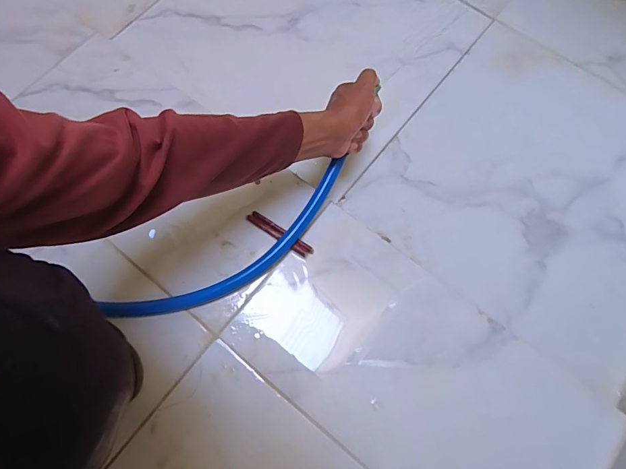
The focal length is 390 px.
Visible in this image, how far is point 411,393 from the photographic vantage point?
492mm

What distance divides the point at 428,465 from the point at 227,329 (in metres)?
0.29

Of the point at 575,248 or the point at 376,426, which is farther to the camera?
the point at 575,248

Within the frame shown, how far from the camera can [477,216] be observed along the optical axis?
0.61m

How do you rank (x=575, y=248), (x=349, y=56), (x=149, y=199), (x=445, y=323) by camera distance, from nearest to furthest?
(x=149, y=199) → (x=445, y=323) → (x=575, y=248) → (x=349, y=56)

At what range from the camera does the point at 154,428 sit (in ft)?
1.50

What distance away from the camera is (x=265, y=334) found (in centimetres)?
50.3

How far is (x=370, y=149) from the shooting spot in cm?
63.1

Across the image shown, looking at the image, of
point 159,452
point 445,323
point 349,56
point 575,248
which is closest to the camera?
point 159,452

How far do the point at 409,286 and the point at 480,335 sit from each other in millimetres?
107

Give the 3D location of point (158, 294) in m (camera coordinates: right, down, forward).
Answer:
(-0.209, 0.082, 0.507)

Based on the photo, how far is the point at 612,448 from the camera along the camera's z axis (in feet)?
1.60

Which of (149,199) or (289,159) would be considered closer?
(149,199)

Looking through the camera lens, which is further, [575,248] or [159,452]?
[575,248]

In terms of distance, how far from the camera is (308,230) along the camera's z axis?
1.807 feet

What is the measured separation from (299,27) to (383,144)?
0.896 ft

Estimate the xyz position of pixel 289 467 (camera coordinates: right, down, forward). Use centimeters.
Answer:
(-2.9, 27.4, 45.4)

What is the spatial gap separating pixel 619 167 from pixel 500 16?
0.34m

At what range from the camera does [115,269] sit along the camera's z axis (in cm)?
50.9

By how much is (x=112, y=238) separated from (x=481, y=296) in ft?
1.70

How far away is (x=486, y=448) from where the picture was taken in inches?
18.47

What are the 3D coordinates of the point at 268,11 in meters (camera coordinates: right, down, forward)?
(-0.084, -0.407, 0.704)

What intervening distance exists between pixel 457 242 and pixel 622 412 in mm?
279
